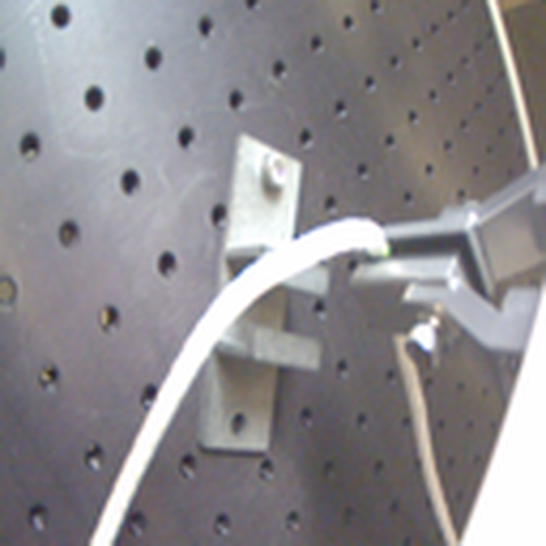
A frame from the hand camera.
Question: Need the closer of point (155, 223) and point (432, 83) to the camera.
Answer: point (155, 223)

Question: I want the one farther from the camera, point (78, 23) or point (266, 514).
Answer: point (266, 514)

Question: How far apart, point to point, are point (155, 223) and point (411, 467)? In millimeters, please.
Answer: 167 mm

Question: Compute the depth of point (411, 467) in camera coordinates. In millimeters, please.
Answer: 228 mm

